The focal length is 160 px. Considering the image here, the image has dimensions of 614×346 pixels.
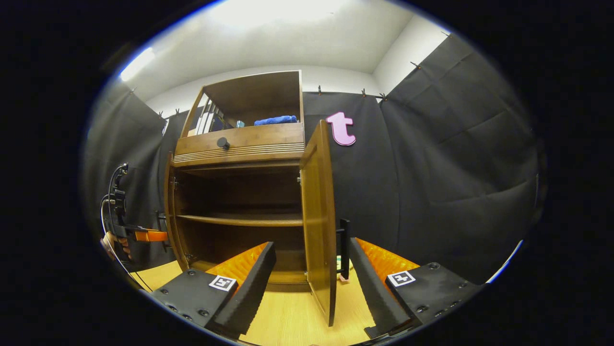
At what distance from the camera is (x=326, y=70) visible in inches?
81.52

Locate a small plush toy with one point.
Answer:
(341, 264)

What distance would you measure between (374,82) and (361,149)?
2.143m

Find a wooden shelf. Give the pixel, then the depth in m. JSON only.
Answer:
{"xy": [240, 220], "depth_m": 0.515}

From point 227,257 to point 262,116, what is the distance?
1.049 m

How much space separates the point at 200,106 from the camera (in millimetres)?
940

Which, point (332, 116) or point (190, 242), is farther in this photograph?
point (332, 116)

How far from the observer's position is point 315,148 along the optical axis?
0.922 ft

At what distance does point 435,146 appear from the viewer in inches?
26.57

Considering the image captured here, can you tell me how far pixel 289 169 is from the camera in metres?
0.618

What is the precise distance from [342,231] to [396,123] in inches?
44.89

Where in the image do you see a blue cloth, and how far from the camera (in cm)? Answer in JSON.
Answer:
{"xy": [276, 120], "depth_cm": 57.5}

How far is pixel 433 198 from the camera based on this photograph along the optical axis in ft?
2.196

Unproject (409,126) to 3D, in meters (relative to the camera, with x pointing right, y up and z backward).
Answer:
(0.732, 0.409, -0.876)

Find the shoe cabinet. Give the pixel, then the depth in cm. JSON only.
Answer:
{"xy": [240, 192], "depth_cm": 81.9}

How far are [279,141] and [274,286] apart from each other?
2.110 feet

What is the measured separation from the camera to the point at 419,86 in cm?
68.1

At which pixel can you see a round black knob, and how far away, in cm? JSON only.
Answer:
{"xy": [223, 143], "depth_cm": 46.8}

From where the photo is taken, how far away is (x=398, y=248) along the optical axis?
2.693 ft

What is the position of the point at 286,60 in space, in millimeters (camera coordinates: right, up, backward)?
(-376, 2279, -1919)

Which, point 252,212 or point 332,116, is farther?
point 332,116

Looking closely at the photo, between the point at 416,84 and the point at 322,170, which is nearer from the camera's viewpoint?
the point at 322,170
